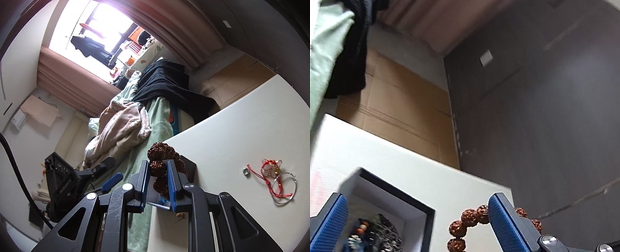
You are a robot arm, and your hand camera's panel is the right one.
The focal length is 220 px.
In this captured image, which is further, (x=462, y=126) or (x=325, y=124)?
(x=462, y=126)

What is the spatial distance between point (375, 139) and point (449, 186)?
15.0 centimetres

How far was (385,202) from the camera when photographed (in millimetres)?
229

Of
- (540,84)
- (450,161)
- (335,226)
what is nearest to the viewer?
(335,226)

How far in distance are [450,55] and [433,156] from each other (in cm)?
97.9

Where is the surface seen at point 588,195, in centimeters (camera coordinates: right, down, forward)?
(45.4, 23.1, 66.2)

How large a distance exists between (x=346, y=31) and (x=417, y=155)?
326 millimetres

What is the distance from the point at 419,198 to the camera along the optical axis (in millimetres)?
301

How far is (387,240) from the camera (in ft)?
0.681

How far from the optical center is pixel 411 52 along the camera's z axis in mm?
1457

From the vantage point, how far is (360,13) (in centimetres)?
47.9

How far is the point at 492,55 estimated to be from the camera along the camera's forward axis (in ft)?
4.425

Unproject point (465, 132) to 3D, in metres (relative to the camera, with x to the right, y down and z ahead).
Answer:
(0.001, 0.036, 1.255)

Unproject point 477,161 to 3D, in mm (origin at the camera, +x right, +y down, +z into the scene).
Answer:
(66, 175, 1099)

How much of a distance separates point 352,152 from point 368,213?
84mm

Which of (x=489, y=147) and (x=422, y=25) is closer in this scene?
(x=489, y=147)

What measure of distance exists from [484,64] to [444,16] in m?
0.464

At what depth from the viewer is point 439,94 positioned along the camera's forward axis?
1420 mm

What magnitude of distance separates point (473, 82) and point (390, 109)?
59.4cm

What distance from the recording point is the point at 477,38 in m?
1.537

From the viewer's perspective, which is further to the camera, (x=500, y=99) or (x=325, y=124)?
(x=500, y=99)

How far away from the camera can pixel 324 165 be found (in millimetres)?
213

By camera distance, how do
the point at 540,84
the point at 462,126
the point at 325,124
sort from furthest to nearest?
the point at 462,126 → the point at 540,84 → the point at 325,124
